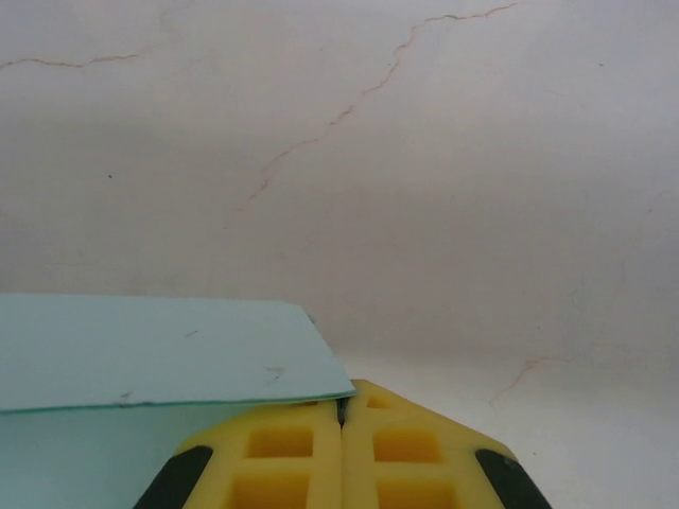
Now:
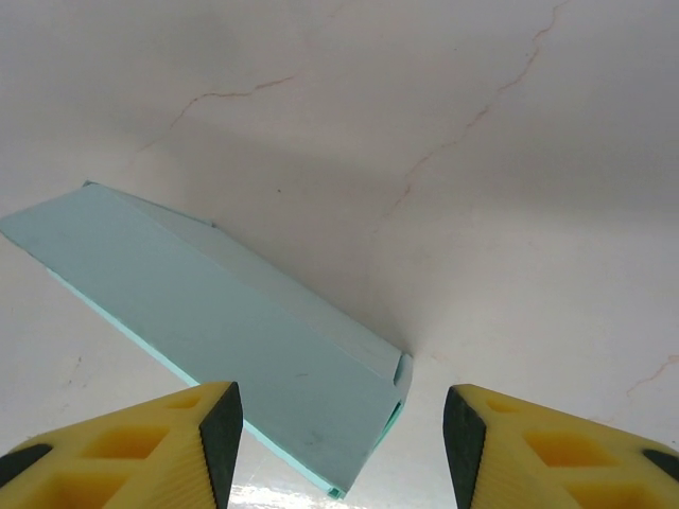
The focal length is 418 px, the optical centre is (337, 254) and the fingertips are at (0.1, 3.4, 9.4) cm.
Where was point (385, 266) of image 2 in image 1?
[235, 267]
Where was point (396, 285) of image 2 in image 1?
[246, 289]
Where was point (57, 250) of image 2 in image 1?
out of view
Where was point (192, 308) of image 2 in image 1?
out of view
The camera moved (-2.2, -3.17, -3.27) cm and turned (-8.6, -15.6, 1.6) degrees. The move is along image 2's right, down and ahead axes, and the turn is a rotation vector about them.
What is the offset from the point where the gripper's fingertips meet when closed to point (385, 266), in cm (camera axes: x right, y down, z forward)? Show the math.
In image 1: (235, 267)
Lens distortion: small
Corrected for the turn = (235, 267) rotated by (8.6, 15.6, -1.6) degrees = (350, 205)
Disparity in y = 205 - 266 = -61 px
Pixels from centre = 205 - 254 = -49 px
Depth = (focal length × move down - pixels from centre × move ahead) / disparity = (418 × (-3.17) - (-49) × (-3.27)) / (-61) = (-1325.06 - 160.23) / (-61) = -1485.29 / (-61) = 24.3 cm
Right of the camera = (x - centre x) × depth / focal length = (385 - 337) × 24.3 / 418 = 2.8 cm
Down from the camera = (y - centre y) × depth / focal length = (266 - 254) × 24.3 / 418 = 0.7 cm
From the fingertips = (right, down, depth) - fingertips = (2.8, 0.7, 24.3) - (0.1, 3.4, 9.4) = (2.7, -2.7, 14.9) cm
Between the fingers? no
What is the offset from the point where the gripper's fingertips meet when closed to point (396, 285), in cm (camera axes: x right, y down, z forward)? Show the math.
In image 1: (246, 289)
Lens distortion: small
Corrected for the turn = (246, 289) rotated by (8.6, 15.6, -1.6) degrees = (362, 227)
Disparity in y = 227 - 285 = -58 px
Pixels from centre = 227 - 254 = -27 px
Depth = (focal length × move down - pixels from centre × move ahead) / disparity = (418 × (-3.17) - (-27) × (-3.27)) / (-58) = (-1325.06 - 88.29) / (-58) = -1413.35 / (-58) = 24.4 cm
Right of the camera = (x - centre x) × depth / focal length = (396 - 337) × 24.4 / 418 = 3.4 cm
Down from the camera = (y - centre y) × depth / focal length = (285 - 254) × 24.4 / 418 = 1.8 cm
From the fingertips = (right, down, depth) - fingertips = (3.4, 1.8, 24.4) - (0.1, 3.4, 9.4) = (3.3, -1.6, 15.0) cm
Between the fingers? no
